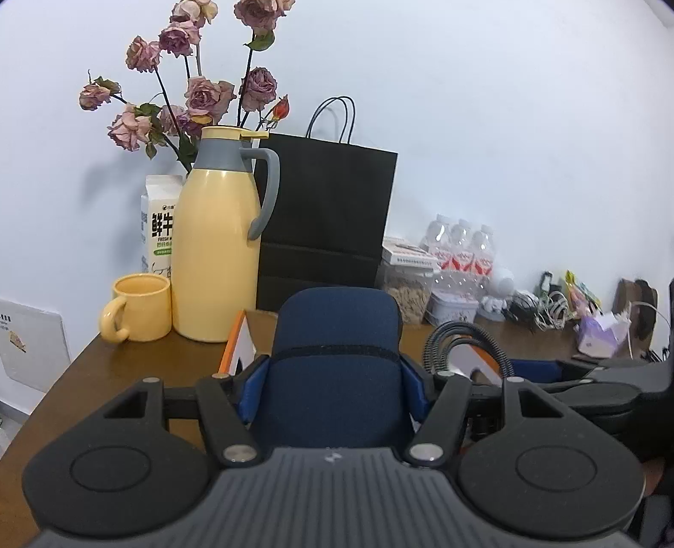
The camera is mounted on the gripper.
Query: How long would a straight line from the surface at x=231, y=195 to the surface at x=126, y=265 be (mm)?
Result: 440 millimeters
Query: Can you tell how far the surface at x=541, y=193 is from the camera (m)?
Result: 0.738 meters
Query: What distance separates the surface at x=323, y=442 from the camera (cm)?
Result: 9.9 centimeters
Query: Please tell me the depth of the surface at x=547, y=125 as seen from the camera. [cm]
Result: 68.1 centimeters
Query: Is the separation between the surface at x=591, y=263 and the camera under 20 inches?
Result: No
